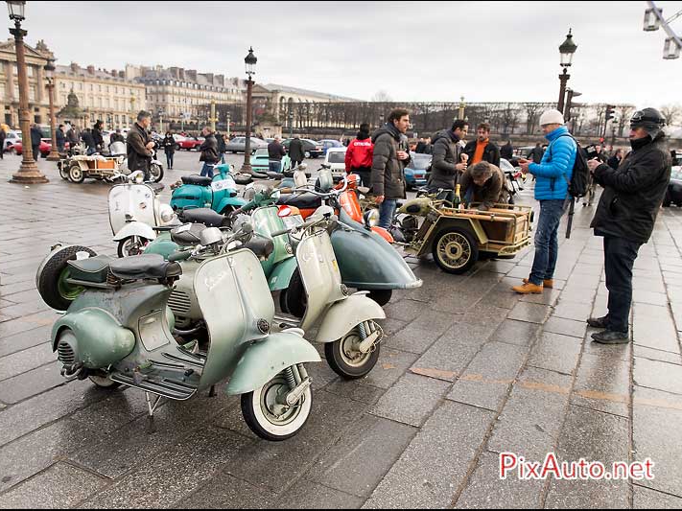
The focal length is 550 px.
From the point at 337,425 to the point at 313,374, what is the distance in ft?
2.23

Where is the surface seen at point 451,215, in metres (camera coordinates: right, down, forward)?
(1.30, -0.48, 6.49)

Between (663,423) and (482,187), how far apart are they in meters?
4.50

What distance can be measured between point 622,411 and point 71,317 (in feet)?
10.3

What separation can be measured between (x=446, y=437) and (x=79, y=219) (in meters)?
8.45

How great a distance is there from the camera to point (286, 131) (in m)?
77.4

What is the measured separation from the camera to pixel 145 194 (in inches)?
255

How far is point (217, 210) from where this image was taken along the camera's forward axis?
7523 millimetres

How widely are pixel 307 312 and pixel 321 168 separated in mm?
3266

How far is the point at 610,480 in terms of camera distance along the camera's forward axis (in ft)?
8.40

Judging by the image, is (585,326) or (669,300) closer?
(585,326)

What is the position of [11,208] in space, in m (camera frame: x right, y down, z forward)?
(-6.13, -0.88, 10.03)

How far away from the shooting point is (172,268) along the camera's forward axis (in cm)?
275

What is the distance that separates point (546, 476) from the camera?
2.58 meters

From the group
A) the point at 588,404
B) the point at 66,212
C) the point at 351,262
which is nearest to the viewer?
the point at 588,404

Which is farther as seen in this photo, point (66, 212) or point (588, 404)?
point (66, 212)

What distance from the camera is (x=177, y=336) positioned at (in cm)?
352

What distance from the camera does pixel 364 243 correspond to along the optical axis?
14.1 ft

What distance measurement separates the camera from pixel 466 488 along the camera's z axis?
2.45m

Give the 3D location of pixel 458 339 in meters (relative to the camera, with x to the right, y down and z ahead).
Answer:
(0.93, 0.67, 4.35)

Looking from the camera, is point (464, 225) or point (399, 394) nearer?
point (399, 394)

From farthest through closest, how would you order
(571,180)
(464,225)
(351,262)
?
1. (464,225)
2. (571,180)
3. (351,262)

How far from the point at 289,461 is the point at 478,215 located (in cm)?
456
